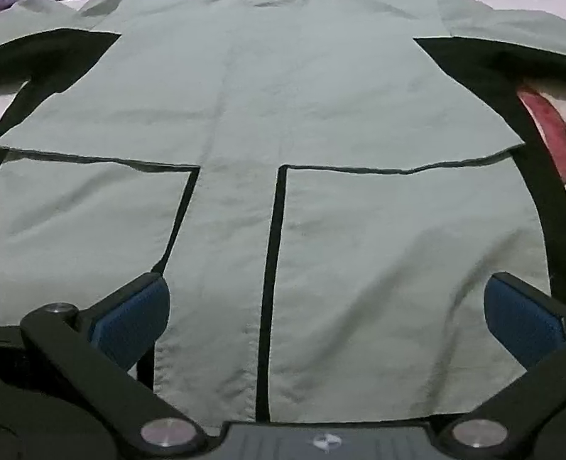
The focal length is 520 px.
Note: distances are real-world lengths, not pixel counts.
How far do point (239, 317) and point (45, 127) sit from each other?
27.3cm

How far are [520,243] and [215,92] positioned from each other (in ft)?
0.977

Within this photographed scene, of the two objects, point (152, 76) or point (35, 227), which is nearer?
point (35, 227)

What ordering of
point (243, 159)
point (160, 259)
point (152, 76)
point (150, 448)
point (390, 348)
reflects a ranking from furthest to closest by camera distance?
point (152, 76) → point (243, 159) → point (160, 259) → point (390, 348) → point (150, 448)

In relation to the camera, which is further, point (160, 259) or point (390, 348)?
point (160, 259)

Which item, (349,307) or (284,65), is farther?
(284,65)

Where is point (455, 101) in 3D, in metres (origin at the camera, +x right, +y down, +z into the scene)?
(0.156, -0.114, 0.450)

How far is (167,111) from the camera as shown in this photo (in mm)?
455

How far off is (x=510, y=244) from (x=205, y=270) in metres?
0.197

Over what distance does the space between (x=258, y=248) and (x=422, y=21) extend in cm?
40.2

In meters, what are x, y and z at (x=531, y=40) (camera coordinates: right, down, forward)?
(0.294, -0.218, 0.549)

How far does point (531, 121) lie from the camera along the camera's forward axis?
16.77 inches

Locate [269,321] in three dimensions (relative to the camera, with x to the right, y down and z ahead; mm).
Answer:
(-8, 52, 301)

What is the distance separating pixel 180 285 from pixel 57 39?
39.3 centimetres

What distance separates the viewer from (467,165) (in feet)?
1.267

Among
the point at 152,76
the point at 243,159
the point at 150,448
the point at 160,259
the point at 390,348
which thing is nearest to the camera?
the point at 150,448

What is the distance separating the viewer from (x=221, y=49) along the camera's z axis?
534 millimetres

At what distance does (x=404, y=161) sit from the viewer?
1.284ft

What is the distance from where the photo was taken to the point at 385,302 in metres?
0.305

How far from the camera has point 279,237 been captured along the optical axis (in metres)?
0.347

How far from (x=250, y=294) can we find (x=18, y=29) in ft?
1.685

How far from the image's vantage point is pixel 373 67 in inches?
19.75

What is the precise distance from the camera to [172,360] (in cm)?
28.4
